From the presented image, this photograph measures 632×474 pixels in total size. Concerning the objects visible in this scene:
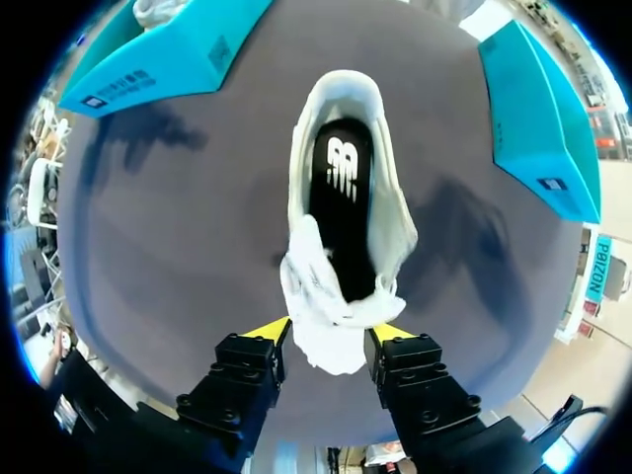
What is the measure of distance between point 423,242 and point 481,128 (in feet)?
0.704

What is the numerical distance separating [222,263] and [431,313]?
0.286 metres

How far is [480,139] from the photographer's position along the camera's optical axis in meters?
0.226

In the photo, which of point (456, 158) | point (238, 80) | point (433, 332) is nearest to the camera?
point (238, 80)

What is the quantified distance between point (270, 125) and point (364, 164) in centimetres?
12.2

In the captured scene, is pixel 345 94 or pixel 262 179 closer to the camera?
pixel 345 94

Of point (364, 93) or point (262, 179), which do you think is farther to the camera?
point (262, 179)

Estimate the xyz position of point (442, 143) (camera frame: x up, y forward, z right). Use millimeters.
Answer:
(131, 224, 150)

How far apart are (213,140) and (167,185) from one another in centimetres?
8.7

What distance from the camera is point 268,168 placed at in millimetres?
214

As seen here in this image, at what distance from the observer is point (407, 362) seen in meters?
0.073

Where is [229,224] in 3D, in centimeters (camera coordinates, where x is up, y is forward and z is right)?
(2.1, 22.0, -11.6)

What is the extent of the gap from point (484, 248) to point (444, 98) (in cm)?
23.2

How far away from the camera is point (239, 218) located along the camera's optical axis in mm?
220

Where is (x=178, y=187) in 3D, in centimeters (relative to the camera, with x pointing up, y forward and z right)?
(7.1, 20.6, -19.2)

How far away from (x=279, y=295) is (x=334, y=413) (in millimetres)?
256

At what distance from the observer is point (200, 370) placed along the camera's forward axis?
0.249m

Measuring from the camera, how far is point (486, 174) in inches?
9.26

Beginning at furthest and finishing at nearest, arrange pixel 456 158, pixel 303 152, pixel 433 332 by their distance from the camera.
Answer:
1. pixel 433 332
2. pixel 456 158
3. pixel 303 152

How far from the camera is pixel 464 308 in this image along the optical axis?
266mm

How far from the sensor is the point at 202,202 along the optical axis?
8.37 inches

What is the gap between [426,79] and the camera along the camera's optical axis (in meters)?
0.206

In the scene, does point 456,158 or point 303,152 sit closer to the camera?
point 303,152
